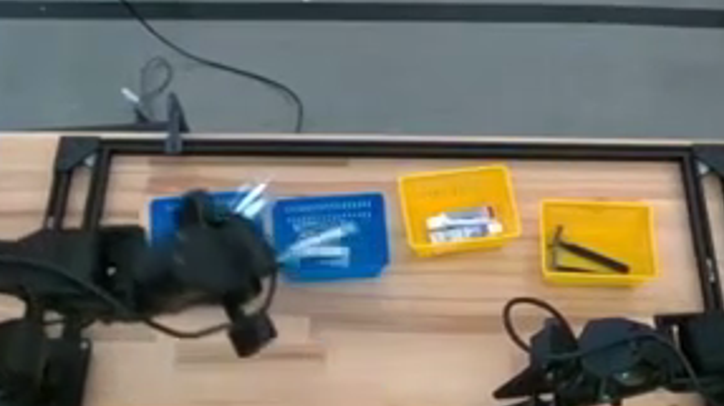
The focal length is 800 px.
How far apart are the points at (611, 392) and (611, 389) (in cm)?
0.4
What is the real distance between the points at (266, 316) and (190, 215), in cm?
13.5
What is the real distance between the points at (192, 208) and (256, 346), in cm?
16.0
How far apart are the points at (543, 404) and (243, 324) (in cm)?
34.6
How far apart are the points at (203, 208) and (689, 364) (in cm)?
52.8
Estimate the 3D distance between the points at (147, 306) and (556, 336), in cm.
43.0
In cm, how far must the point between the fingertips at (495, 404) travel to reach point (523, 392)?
3.7
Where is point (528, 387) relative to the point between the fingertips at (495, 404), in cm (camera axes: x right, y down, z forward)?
3.9, -2.2, -0.3
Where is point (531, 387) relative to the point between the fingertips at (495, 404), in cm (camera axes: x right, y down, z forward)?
4.2, -2.2, -0.4
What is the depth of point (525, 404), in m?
0.917
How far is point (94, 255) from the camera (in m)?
0.715
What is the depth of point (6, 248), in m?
0.703
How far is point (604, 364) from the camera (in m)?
0.797
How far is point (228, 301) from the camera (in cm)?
83.9
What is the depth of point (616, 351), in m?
0.794
